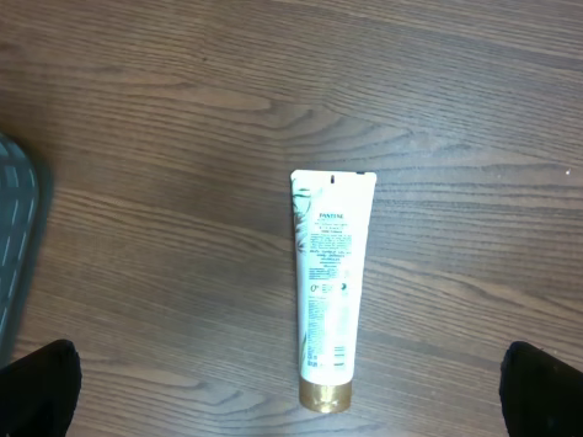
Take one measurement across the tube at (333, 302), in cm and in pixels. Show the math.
True size ~ 21.5 cm
Opposite edges: (333, 172), (333, 411)
Size in the image = 411 - 172 = 239 px
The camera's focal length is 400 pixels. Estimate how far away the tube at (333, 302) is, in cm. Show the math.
Distance from the camera = focal length * true size / size in the image = 400 * 21.5 / 239 = 36.0 cm
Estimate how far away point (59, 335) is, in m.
0.413
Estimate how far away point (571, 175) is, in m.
0.361
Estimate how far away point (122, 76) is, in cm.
38.1
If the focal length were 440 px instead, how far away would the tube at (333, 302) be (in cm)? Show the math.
Distance from the camera = focal length * true size / size in the image = 440 * 21.5 / 239 = 39.6 cm
